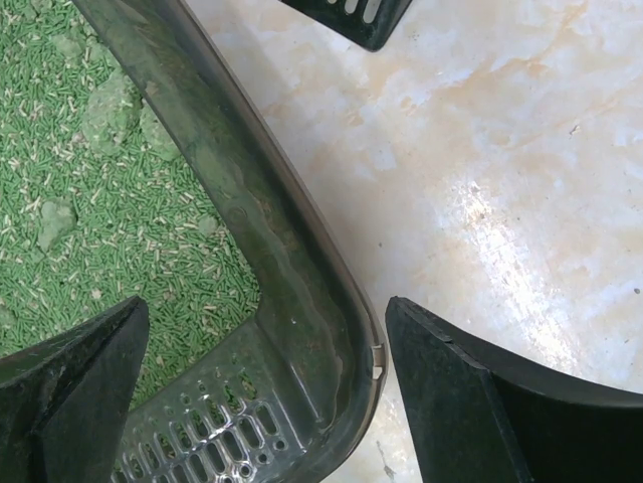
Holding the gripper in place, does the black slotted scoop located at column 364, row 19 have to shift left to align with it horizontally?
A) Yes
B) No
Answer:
A
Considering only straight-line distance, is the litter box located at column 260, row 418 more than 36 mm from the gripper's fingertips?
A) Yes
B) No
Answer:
A
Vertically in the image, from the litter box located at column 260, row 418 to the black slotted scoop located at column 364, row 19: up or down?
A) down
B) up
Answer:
B
